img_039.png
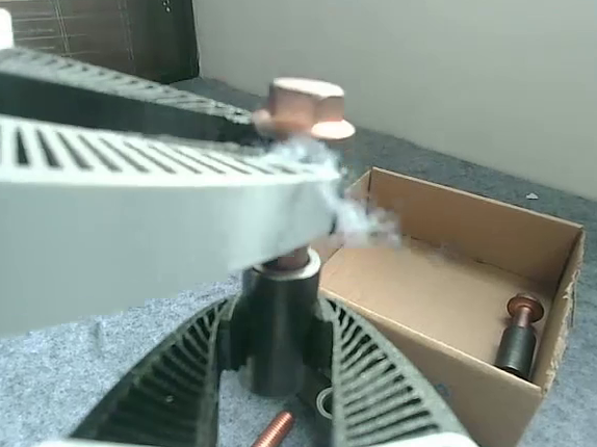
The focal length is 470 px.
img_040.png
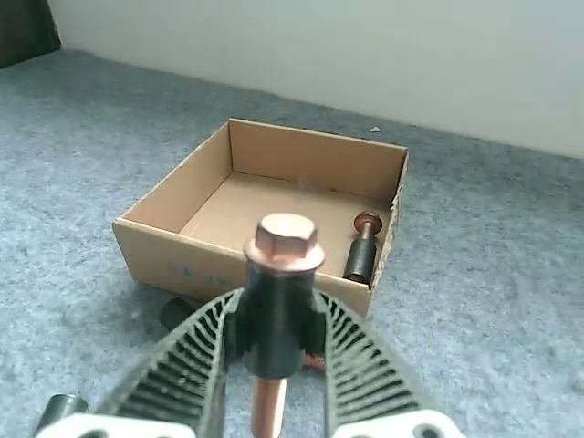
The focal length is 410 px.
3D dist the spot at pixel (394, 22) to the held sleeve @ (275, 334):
381 mm
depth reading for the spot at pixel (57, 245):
303 mm
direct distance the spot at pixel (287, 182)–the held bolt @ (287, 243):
263 mm
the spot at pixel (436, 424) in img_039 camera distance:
80 mm
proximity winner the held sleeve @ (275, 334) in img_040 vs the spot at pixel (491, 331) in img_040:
the held sleeve @ (275, 334) in img_040
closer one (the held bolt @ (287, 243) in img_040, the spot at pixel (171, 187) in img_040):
the held bolt @ (287, 243) in img_040
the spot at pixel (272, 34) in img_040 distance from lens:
473 mm
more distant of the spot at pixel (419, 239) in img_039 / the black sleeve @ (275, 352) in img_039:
the spot at pixel (419, 239) in img_039
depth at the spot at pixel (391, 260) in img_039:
345 mm
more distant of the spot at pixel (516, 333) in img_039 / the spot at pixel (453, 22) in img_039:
the spot at pixel (453, 22) in img_039
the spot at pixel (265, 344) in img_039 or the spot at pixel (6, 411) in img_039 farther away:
the spot at pixel (6, 411) in img_039
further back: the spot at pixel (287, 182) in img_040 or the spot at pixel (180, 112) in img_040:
the spot at pixel (180, 112) in img_040
